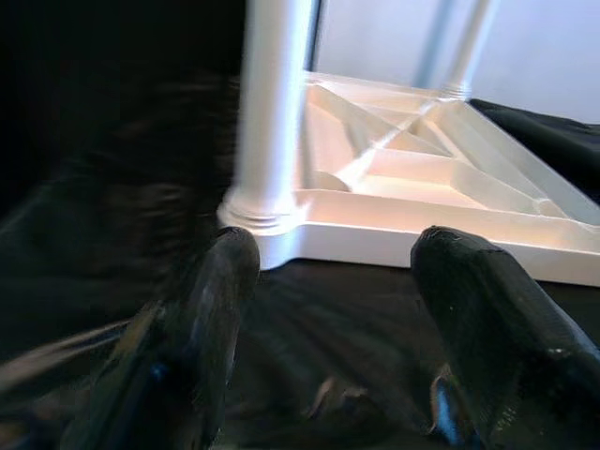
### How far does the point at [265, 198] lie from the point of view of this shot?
23.4 cm

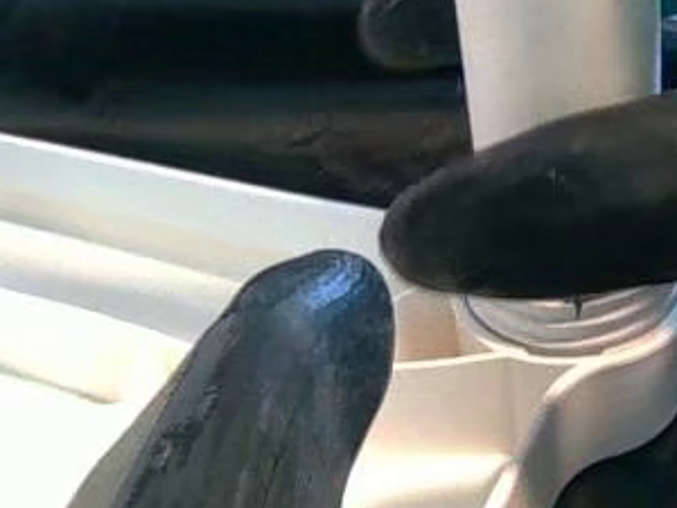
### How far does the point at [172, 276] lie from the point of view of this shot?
26.3 cm

